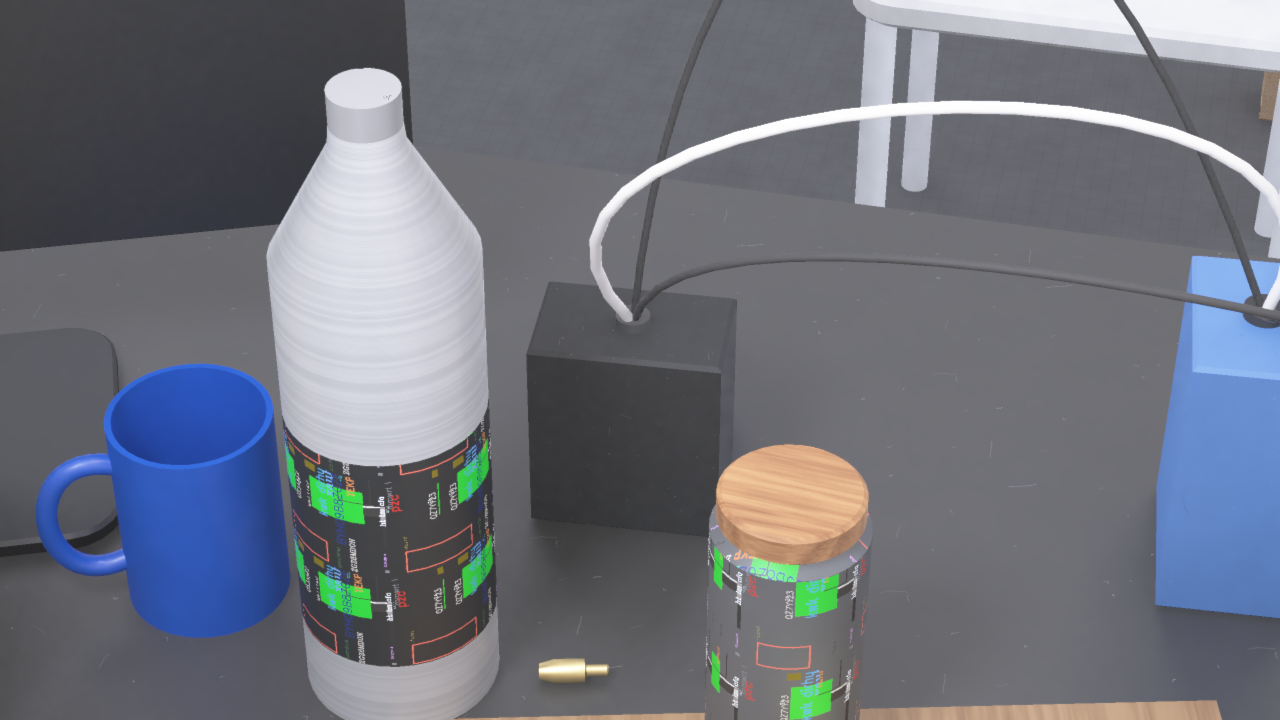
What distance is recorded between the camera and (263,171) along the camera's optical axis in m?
1.30

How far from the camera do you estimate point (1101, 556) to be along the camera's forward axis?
1.32 metres

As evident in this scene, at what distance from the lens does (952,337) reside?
1457mm

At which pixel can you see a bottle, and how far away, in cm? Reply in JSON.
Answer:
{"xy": [386, 420], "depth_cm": 111.6}

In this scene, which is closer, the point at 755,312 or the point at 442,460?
the point at 442,460

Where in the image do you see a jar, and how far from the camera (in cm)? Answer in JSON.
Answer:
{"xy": [787, 587], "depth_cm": 111.7}

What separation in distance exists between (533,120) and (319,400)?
1988mm

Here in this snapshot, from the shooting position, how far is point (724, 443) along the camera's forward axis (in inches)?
51.85

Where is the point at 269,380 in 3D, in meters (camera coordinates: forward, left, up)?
(1.426, 0.193, -0.011)

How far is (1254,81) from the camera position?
10.341 ft

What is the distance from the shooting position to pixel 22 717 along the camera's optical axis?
1233mm

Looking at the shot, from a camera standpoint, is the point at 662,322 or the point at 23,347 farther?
the point at 23,347

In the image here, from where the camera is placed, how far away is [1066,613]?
50.70 inches

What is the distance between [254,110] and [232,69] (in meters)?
0.03

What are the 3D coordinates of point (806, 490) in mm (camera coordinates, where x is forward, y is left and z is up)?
(1130, -69, -54)

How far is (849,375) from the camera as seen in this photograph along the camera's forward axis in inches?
56.32

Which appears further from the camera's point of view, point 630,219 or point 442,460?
point 630,219

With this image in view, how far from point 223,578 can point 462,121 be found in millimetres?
1865

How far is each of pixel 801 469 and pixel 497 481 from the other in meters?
0.26
